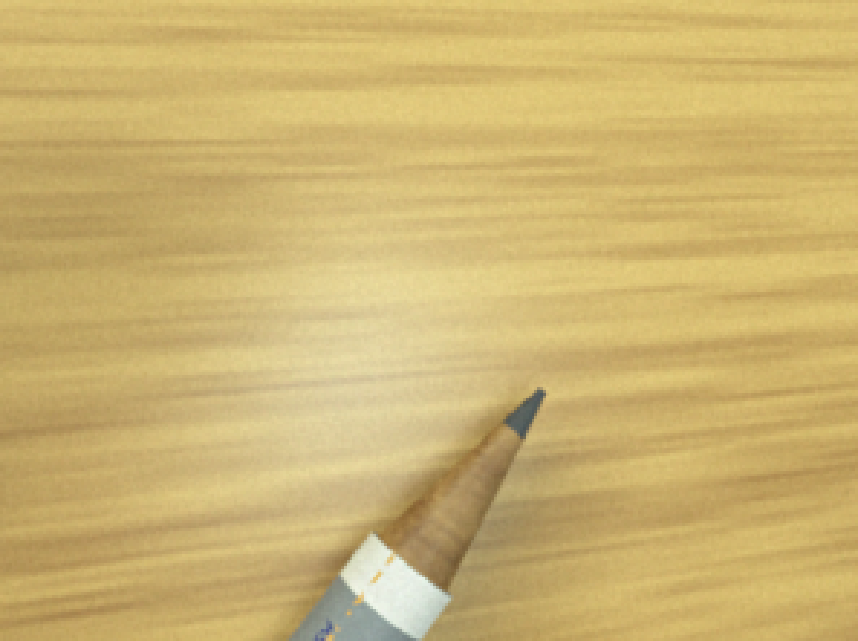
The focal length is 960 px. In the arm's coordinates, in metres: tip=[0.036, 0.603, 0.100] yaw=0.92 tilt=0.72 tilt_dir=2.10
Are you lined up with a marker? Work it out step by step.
Marker: at (368, 619)
Going straight down, the gripper lands at: (365, 476)
Gap right in the picture ≈ -0.001 m
Gap up in the picture ≈ -0.021 m
Picture right, in the arm's axes = (cos(yaw), sin(yaw)) = (cos(0.92), sin(0.92)) = (0.606, 0.796)
Picture up, in the arm's axes = (-sin(yaw), cos(yaw)) = (-0.796, 0.606)
Move = gap right × picture right + gap up × picture up = -0.001 × (0.606, 0.796) + (-0.021) × (-0.796, 0.606) = (0.016, -0.014) m
Target = tip + move = (0.036, 0.603) + (0.016, -0.014) = (0.052, 0.589) m
Length of the move = √(0.016² + (-0.014)²) = 0.021 m
Lined up (within 0.02 m)? 0.021 ≥ 0.02, so no
